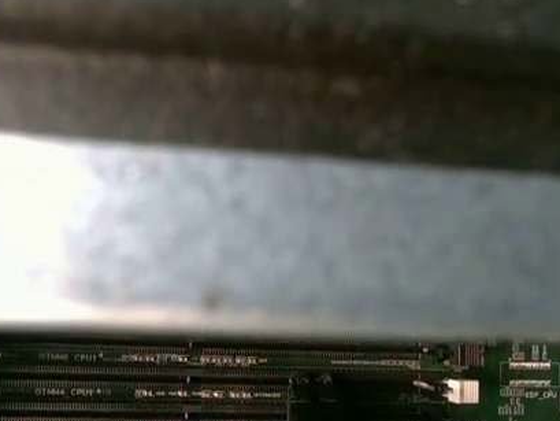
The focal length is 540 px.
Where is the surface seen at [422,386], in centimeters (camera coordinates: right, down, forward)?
(4.4, 5.4, 16.6)

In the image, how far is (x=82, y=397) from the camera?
6.24 inches

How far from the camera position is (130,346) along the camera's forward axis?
0.520 ft

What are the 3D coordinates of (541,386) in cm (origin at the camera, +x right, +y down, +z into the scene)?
(8.8, 5.9, 17.8)

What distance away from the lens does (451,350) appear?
0.167 m

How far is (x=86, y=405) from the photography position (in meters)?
0.159

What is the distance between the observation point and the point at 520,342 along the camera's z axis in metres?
0.179

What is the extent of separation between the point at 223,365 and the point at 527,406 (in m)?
0.102

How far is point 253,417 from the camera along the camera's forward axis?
163 millimetres

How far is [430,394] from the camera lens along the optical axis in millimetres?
164

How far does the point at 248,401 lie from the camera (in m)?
0.163

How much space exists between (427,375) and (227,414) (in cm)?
6.2

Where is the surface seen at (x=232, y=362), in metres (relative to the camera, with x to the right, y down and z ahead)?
(-0.015, 0.046, 0.165)

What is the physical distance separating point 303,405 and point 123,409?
0.182 feet

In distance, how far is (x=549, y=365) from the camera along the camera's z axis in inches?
7.07
